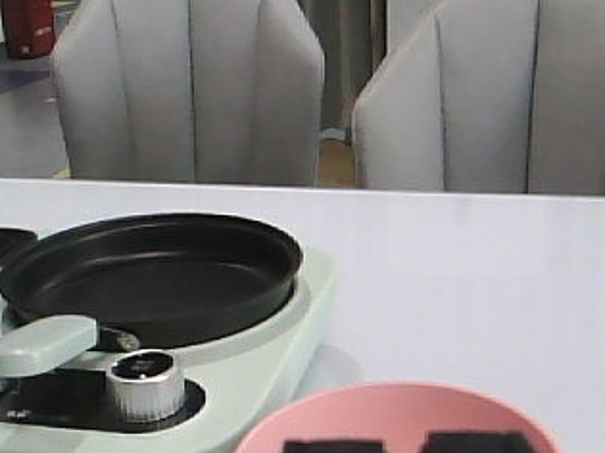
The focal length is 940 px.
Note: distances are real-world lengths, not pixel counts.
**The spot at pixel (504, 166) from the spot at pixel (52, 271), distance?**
0.90 m

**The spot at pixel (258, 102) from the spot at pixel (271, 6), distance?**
0.18 m

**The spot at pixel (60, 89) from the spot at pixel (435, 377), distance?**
1.32 m

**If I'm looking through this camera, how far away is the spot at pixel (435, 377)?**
0.56 m

